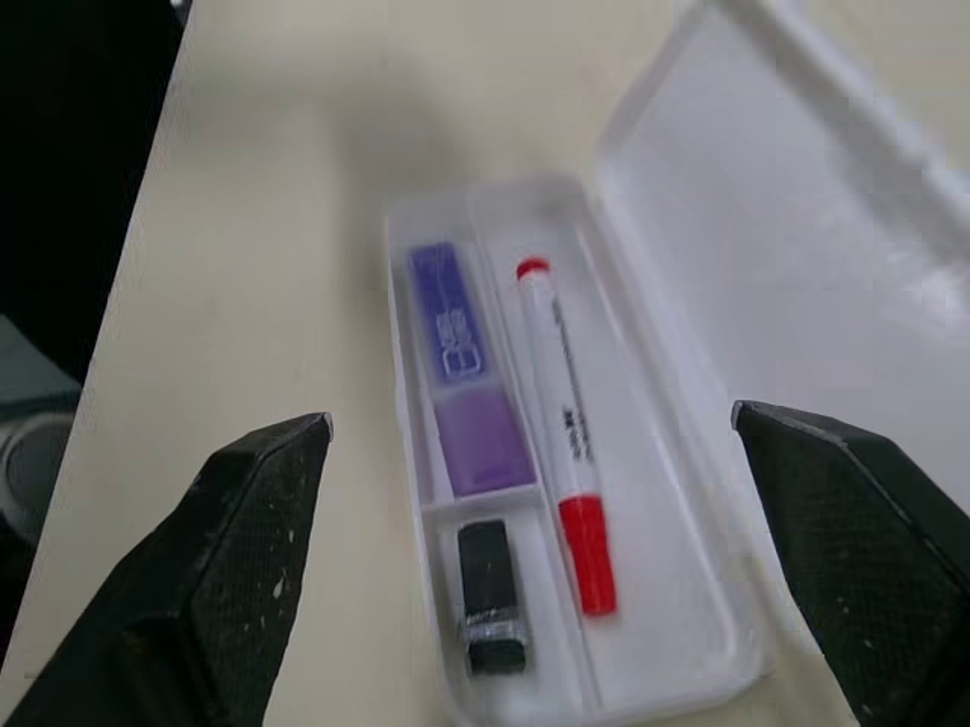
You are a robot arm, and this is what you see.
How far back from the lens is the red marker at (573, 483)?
0.189 metres
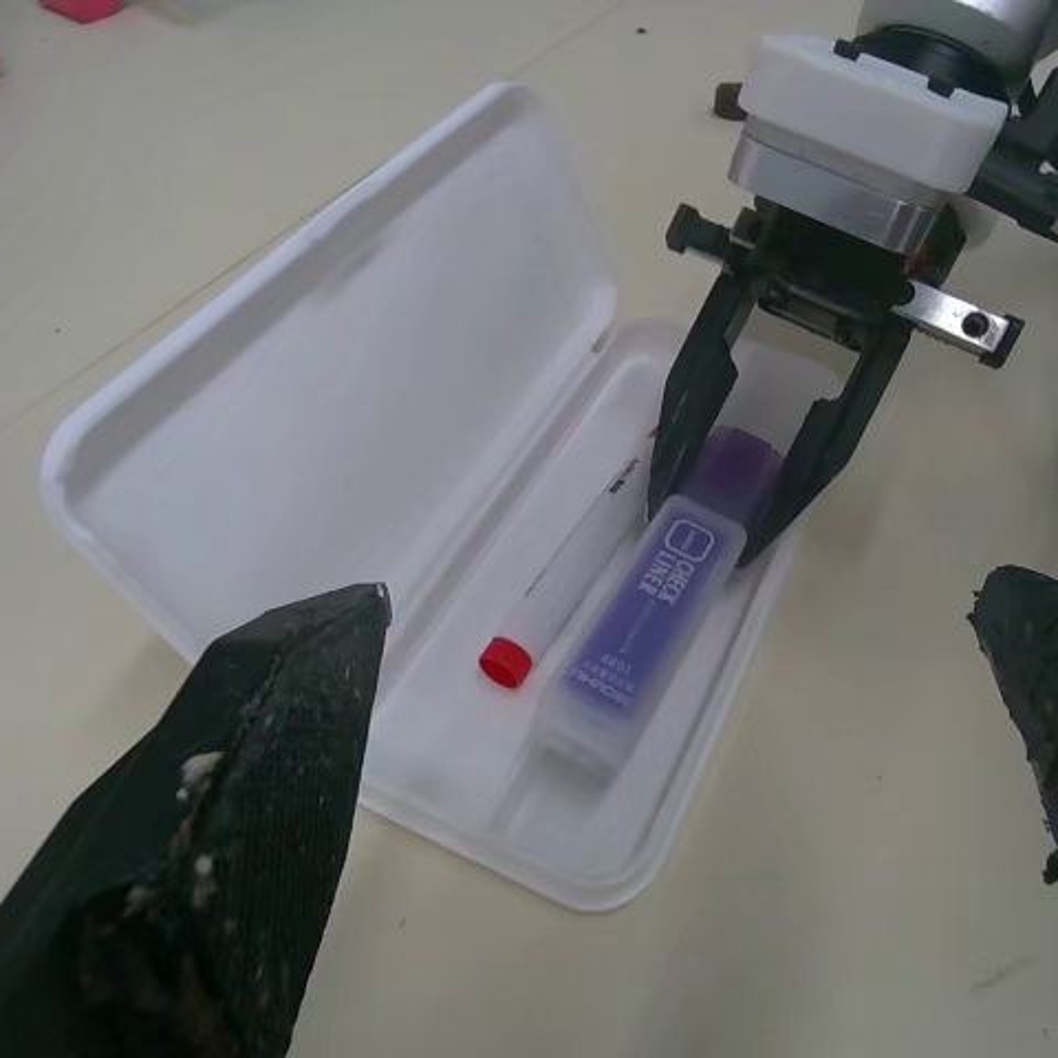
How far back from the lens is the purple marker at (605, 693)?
0.209 metres
